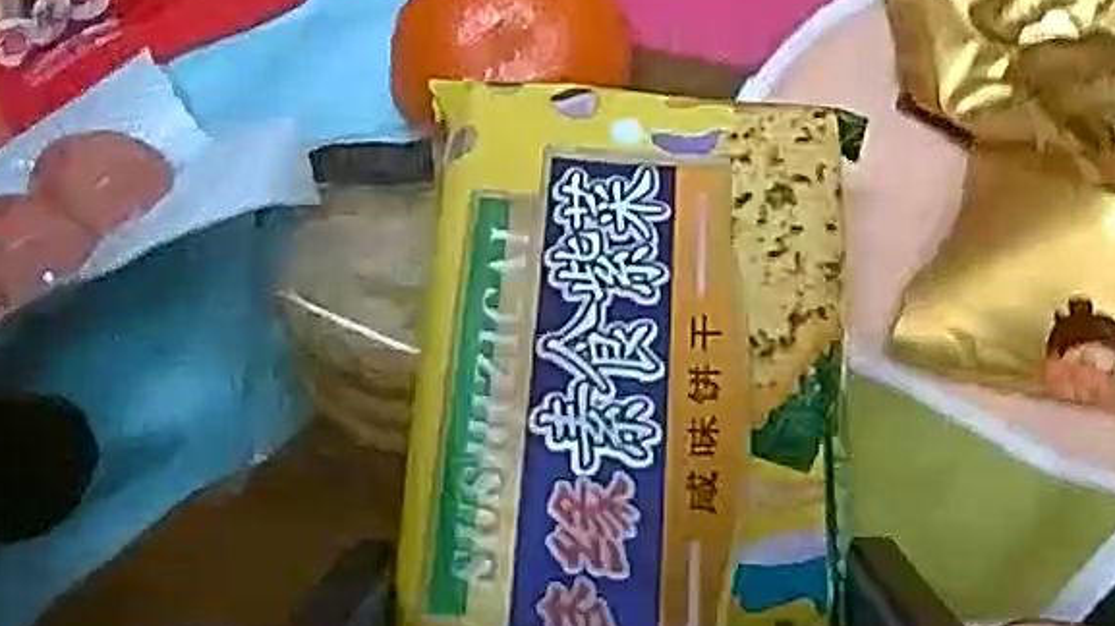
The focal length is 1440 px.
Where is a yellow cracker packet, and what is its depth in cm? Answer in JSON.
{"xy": [625, 458], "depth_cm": 13.8}
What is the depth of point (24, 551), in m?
0.169
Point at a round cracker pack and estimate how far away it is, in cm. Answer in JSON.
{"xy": [366, 312], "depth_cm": 18.2}
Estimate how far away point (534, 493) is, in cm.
13.6
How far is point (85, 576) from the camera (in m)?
0.168
